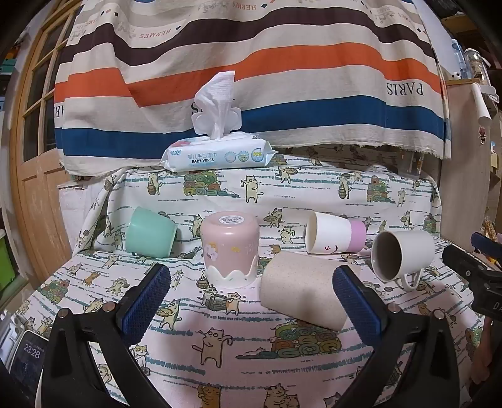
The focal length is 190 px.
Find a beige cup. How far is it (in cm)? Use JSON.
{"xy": [303, 290], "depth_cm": 17.7}
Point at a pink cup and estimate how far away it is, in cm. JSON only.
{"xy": [231, 249], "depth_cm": 23.6}
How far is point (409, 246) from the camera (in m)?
0.211
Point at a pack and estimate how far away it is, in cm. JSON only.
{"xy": [218, 155], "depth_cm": 33.4}
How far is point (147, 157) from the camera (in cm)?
37.3
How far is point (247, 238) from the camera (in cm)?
24.2
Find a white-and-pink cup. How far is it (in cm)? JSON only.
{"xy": [334, 232], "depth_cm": 31.0}
